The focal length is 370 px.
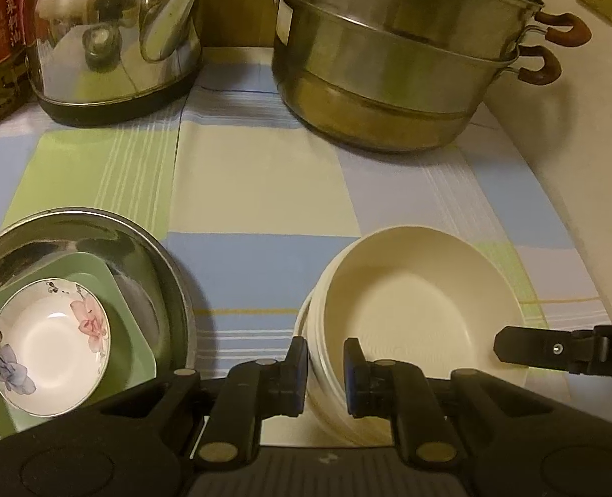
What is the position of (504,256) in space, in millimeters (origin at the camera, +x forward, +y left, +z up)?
(351, -208, -8)

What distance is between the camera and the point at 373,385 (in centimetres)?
10.1

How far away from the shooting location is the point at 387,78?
312 millimetres

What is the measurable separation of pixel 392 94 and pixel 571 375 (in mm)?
326

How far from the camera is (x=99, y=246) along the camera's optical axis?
0.261m

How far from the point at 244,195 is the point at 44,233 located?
0.184 m

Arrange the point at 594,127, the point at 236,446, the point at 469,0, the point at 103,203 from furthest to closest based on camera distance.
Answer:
1. the point at 594,127
2. the point at 103,203
3. the point at 469,0
4. the point at 236,446

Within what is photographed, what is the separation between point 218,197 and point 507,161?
38.8 cm

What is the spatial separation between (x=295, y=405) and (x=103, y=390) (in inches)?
7.32

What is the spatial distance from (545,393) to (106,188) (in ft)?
1.487

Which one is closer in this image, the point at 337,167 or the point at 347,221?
the point at 347,221

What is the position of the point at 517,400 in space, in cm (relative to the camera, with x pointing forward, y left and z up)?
(7.2, -5.0, -3.6)

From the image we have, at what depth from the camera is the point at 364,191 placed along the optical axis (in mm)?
367

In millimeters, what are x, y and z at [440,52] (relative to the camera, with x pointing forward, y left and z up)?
(283, -117, 175)

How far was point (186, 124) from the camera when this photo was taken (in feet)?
1.251

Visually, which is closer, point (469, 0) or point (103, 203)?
point (469, 0)

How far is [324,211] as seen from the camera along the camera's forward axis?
34.3 centimetres

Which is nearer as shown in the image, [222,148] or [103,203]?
[103,203]

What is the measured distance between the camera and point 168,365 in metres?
0.225

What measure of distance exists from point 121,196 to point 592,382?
1.640 ft

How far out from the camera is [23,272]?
0.235 meters

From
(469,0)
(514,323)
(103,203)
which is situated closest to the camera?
(514,323)

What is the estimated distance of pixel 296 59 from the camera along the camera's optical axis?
0.346 metres
